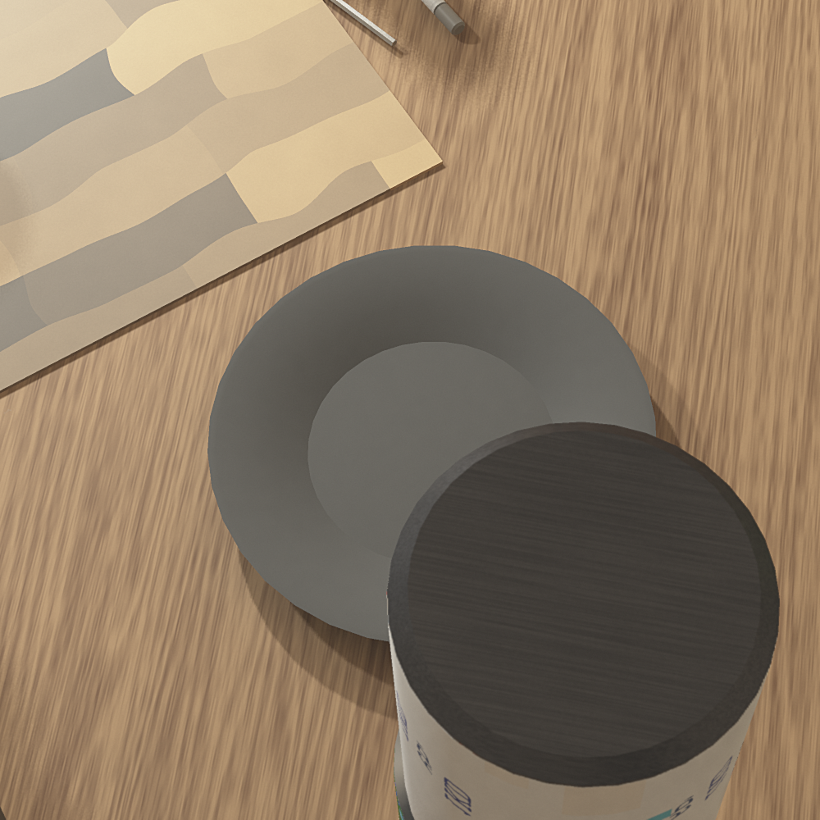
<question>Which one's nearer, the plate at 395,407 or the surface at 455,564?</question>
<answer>surface at 455,564</answer>
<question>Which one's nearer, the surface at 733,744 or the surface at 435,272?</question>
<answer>surface at 733,744</answer>
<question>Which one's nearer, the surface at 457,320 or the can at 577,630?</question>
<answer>can at 577,630</answer>
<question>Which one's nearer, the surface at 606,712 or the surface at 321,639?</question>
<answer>surface at 606,712</answer>
